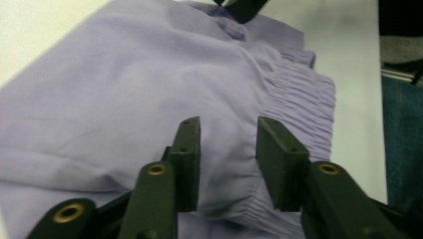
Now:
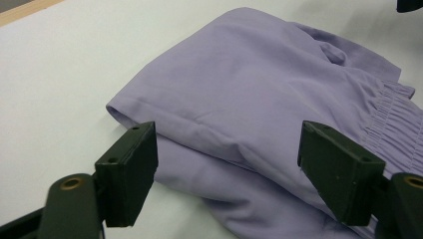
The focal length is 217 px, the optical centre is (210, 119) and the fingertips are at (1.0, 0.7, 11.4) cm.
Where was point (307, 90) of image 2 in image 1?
[201, 79]
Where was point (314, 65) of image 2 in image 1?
[207, 47]
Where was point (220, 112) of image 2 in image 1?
[91, 134]
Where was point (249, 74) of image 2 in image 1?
[135, 73]
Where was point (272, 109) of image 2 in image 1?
[159, 113]
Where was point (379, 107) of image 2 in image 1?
[278, 82]
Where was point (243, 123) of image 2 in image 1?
[119, 143]
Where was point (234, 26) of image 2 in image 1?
[112, 17]
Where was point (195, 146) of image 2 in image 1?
[63, 187]
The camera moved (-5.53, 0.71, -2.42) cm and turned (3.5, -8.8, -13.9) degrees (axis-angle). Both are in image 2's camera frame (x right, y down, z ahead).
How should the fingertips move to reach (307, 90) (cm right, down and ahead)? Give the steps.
Same point in image 1: (201, 79)
Lens distortion: small
Without the rotation = (201, 79) rotated by (-3.5, 8.8, 13.9) degrees = (242, 95)
Disparity in x = 242 - 307 = -65 px
Pixels from centre = 242 - 210 = 32 px
Depth = (focal length * move right - pixels from centre * move ahead) / disparity = (217 * (-5.53) - 32 * (-2.42)) / (-65) = (-1200.01 - (-77.44)) / (-65) = -1122.57 / (-65) = 17.3 cm
Right of the camera = (x - centre x) * depth / focal length = (307 - 210) * 17.3 / 217 = 7.7 cm
Down from the camera = (y - centre y) * depth / focal length = (90 - 119) * 17.3 / 217 = -2.3 cm
From the fingertips = (right, down, depth) - fingertips = (7.7, -2.3, 17.3) - (1.0, 0.7, 11.4) = (6.7, -3.0, 5.9) cm
Between the fingers? no
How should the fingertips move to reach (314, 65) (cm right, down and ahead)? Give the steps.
Same point in image 1: (207, 47)
Lens distortion: small
Without the rotation = (207, 47) rotated by (-3.5, 8.8, 13.9) degrees = (256, 66)
Disparity in x = 256 - 314 = -58 px
Pixels from centre = 256 - 210 = 46 px
Depth = (focal length * move right - pixels from centre * move ahead) / disparity = (217 * (-5.53) - 46 * (-2.42)) / (-58) = (-1200.01 - (-111.32)) / (-58) = -1088.69 / (-58) = 18.8 cm
Right of the camera ~ 9.1 cm
Down from the camera ~ -4.8 cm
From the fingertips = (right, down, depth) - fingertips = (9.1, -4.8, 18.8) - (1.0, 0.7, 11.4) = (8.1, -5.5, 7.4) cm
Between the fingers? no
